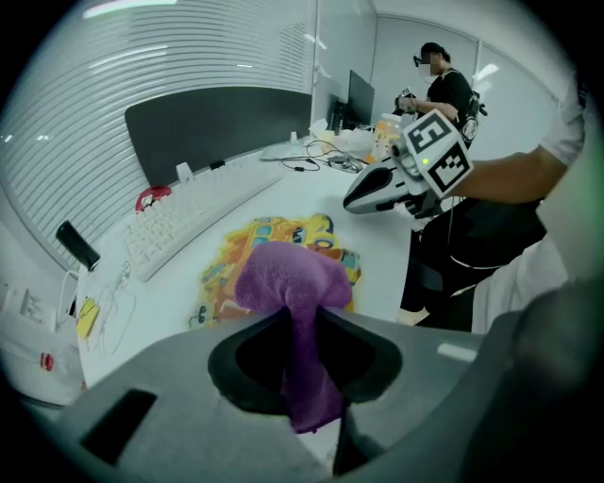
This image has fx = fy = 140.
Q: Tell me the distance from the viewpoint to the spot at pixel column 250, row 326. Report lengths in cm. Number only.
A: 6.6
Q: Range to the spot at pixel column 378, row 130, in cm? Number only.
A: 41.0
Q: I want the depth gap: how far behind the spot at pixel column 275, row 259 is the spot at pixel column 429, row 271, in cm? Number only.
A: 20.0
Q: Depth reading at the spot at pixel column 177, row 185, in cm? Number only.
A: 32.7
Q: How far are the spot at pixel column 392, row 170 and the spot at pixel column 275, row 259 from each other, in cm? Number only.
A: 21.8
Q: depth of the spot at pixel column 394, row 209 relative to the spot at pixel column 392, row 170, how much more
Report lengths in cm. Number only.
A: 9.7
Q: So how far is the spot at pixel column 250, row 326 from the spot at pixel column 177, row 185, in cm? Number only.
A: 47.6
